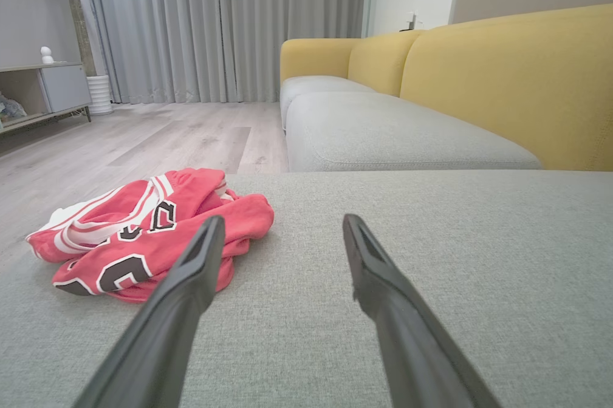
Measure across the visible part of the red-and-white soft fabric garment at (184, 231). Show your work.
Physical span ≈ 21.1 cm
Opposite edges: (36, 254), (273, 218)
Apparent span = √((273 − 36)² + (254 − 218)²) = 240 px
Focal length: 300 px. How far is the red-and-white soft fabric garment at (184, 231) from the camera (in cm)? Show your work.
Distance = focal length × physical span ÷ apparent span = 300 × 21.1 ÷ 240 = 26.4 cm
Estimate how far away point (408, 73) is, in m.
1.500
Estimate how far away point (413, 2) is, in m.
2.071
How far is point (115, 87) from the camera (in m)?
3.524
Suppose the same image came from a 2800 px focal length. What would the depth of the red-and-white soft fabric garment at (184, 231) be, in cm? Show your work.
Distance = focal length × physical span ÷ apparent span = 2800 × 21.1 ÷ 240 = 246.2 cm
